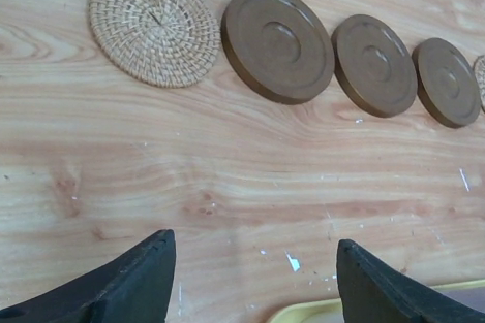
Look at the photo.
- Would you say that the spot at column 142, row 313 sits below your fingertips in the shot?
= Yes
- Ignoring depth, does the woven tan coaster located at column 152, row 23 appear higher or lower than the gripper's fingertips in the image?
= Higher
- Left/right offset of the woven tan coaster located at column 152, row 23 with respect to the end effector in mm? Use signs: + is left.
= 80
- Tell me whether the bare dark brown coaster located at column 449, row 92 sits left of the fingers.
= No
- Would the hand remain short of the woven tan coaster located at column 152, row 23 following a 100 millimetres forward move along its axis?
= Yes
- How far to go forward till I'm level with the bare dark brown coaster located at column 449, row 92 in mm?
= 309
